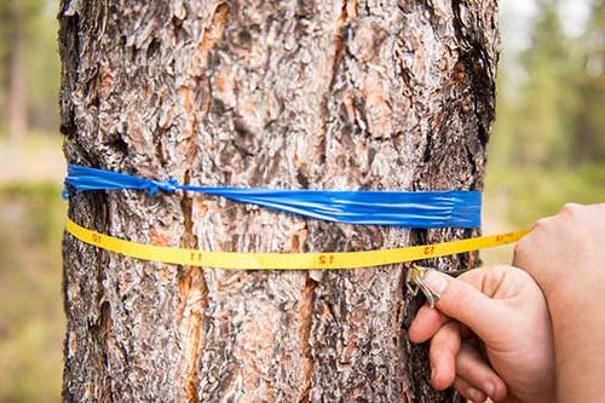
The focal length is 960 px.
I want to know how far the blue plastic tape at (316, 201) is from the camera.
Its depth is about 60.4cm.
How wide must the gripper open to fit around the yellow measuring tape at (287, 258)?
Best guess: 0.9cm.
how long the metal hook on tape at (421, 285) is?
About 4.3cm.
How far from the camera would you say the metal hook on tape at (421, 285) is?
Estimated at 64.7cm.
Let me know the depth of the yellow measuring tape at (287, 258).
Looks like 60.7cm.
